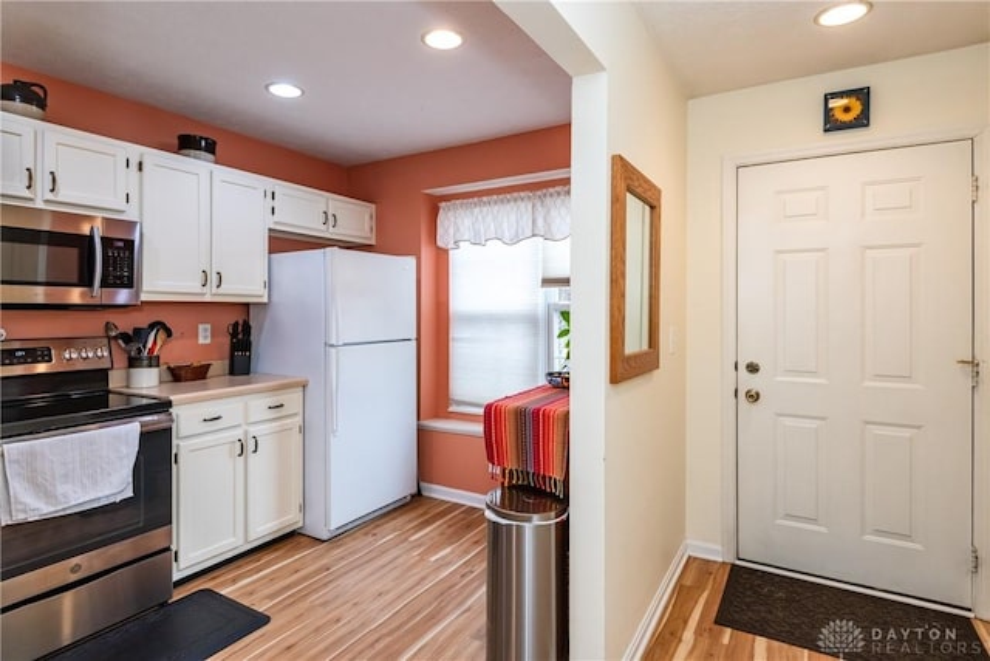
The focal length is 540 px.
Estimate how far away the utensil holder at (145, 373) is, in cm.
279.5
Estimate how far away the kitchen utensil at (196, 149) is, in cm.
291.6
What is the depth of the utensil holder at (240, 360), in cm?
331.6
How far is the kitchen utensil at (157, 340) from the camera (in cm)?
288.9
